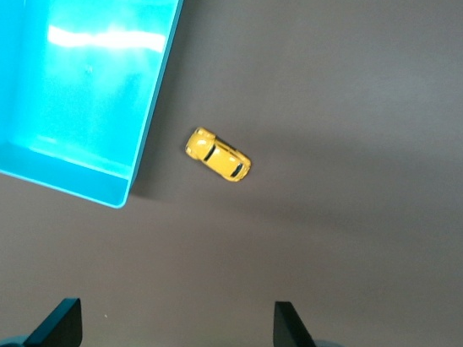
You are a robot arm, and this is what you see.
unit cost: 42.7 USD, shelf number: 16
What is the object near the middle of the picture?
It is a small yellow toy car.

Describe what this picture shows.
A yellow toy car sits on a plain grey-brown surface near a bright blue plastic bin, with dark gripper fingertips at the bottom edge.

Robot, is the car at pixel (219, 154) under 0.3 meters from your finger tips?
no

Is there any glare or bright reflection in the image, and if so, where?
Yes, in the upper left

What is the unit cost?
The unit cost is 42.7 USD.

